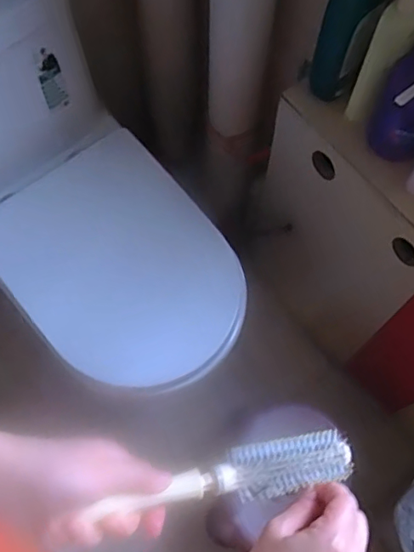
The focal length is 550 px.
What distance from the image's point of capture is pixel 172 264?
3.094 ft

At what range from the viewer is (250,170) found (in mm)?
1129

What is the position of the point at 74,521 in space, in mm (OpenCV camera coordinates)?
(-83, 153, 331)

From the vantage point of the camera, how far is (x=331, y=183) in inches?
35.91

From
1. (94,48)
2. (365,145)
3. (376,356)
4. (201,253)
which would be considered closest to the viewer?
(365,145)

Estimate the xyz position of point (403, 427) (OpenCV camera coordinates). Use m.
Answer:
(0.422, 0.325, 1.145)

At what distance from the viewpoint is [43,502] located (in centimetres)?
32.5

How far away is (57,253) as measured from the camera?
3.170 feet

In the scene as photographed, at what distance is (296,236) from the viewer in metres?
1.062

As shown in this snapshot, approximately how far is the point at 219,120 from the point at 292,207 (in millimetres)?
245

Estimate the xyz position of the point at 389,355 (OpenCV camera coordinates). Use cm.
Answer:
(35.4, 15.5, 104.4)

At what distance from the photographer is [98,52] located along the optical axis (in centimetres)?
122.7

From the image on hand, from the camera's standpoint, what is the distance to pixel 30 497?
0.324m

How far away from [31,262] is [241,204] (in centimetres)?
44.0

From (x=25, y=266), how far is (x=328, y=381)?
28.09 inches

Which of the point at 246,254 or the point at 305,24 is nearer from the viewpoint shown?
the point at 305,24

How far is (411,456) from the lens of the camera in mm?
1124

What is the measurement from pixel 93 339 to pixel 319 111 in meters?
0.517

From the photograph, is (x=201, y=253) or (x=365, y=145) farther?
(x=201, y=253)

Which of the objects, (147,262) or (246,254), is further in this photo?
(246,254)

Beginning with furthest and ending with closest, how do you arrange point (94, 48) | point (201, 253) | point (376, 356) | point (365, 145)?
1. point (94, 48)
2. point (376, 356)
3. point (201, 253)
4. point (365, 145)

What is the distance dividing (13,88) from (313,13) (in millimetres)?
474

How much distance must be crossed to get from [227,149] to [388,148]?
41.5 centimetres
